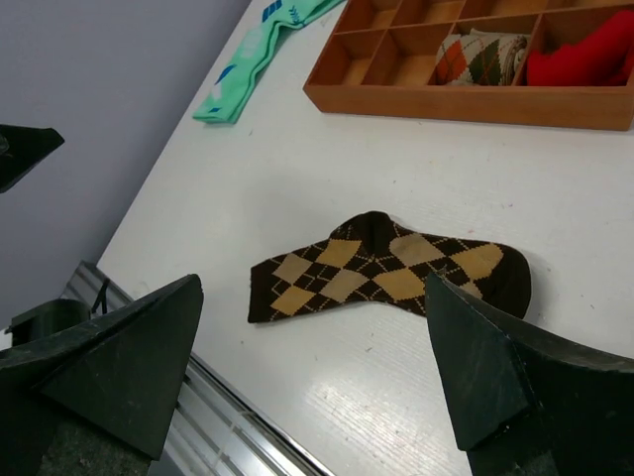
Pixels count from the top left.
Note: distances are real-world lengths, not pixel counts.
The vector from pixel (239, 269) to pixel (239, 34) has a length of 0.510 m.
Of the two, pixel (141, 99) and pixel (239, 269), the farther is pixel (141, 99).
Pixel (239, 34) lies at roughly 0.757 m from the camera.
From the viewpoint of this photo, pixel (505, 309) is 0.298 m away.
